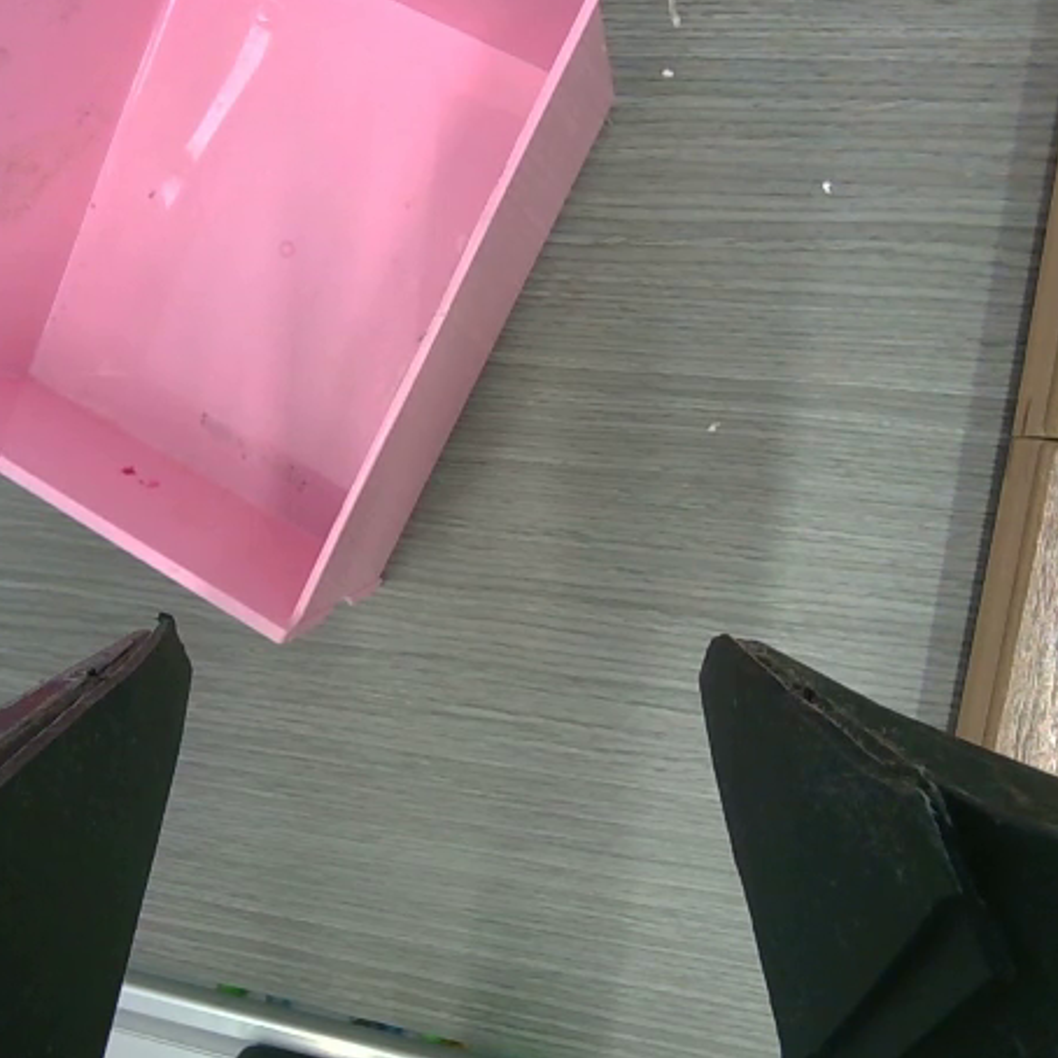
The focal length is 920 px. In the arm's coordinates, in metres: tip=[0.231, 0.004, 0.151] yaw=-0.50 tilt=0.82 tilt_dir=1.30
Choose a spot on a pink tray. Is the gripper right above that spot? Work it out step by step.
Pink tray: pixel (222, 227)
Spot straight below the gripper: (556, 568)
Error right in the image ≈ -0.107 m
Error up in the image ≈ 0.108 m
Image right, in the arm's axes = (cos(yaw), sin(yaw)) = (cos(-0.50), sin(-0.50)) = (0.878, -0.479)
Image up, in the arm's axes = (-sin(yaw), cos(yaw)) = (0.479, 0.878)
Move = error right × image right + error up × image up = -0.107 × (0.878, -0.479) + 0.108 × (0.479, 0.878) = (-0.042, 0.146) m
Goal = tip + move = (0.231, 0.004) + (-0.042, 0.146) = (0.189, 0.150) m
Distance to move = √((-0.042)² + 0.146²) = 0.152 m
Lined up (within 0.02 m)? 0.152 ≥ 0.02, so no
